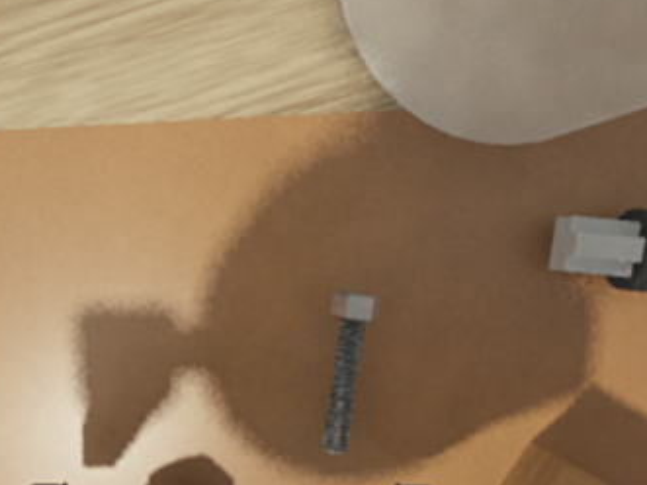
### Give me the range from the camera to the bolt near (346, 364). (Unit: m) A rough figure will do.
approx. 0.11 metres

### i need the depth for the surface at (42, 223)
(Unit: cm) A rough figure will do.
approx. 11 centimetres

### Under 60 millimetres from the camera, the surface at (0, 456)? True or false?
false

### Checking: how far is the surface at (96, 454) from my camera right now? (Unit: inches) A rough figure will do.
approx. 4 inches

